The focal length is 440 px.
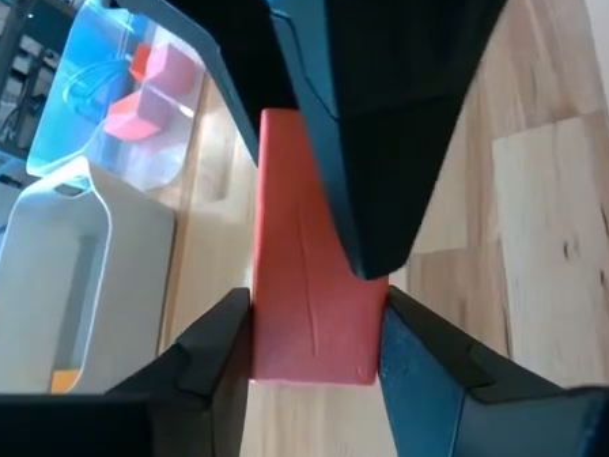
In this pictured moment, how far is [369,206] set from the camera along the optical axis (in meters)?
0.076

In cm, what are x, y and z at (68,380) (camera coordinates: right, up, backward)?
(-19.2, -12.4, -34.2)

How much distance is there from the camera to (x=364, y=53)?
0.195ft

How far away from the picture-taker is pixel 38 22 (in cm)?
305.9

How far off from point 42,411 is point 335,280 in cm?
6.7

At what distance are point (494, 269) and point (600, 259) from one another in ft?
0.123

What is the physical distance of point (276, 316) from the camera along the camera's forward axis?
9.4cm

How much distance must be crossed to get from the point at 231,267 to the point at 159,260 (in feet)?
0.225

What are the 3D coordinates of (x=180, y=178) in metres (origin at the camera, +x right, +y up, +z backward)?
(-0.107, 0.042, -0.371)

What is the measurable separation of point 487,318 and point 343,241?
12.8 cm

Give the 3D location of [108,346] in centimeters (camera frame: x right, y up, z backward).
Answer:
(-12.9, -7.7, -27.8)

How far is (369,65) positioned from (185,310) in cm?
27.9

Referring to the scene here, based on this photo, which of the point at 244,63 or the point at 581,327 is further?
the point at 581,327

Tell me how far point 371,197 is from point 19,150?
4.111 metres

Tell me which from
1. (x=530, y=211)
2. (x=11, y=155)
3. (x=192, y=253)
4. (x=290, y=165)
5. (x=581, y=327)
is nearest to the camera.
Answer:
(x=290, y=165)

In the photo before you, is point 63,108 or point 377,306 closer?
point 377,306

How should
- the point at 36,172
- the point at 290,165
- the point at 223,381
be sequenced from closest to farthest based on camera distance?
the point at 223,381 → the point at 290,165 → the point at 36,172

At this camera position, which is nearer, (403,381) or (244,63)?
(403,381)

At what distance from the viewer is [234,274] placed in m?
0.292

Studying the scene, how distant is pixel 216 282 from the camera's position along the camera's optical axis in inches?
11.84

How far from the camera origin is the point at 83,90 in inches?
17.25

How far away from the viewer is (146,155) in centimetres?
41.6

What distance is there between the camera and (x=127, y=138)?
42.6 cm
